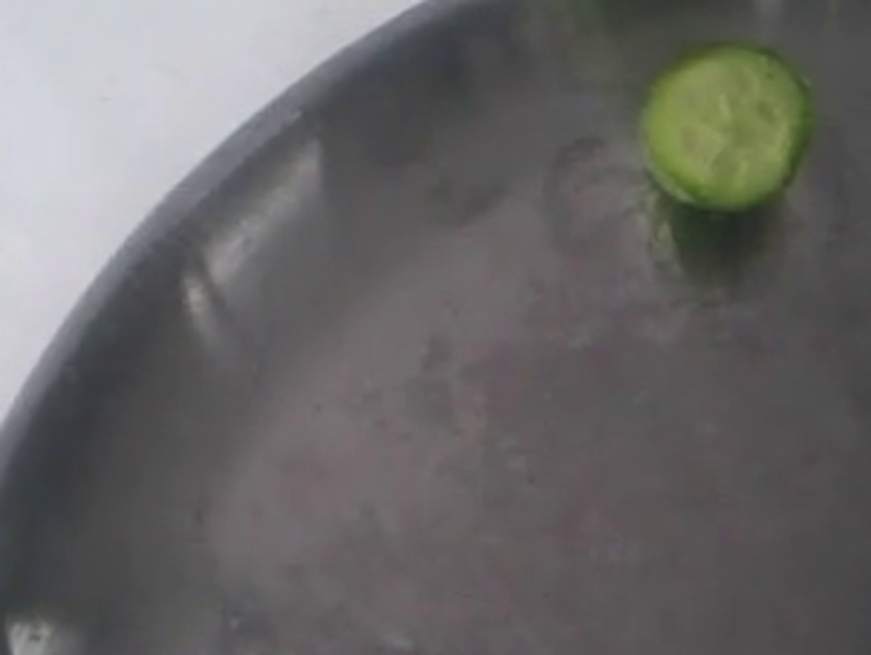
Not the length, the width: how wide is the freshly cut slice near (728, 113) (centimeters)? approximately 2.3 centimeters
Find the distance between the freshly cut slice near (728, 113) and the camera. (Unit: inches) approximately 7.6 inches
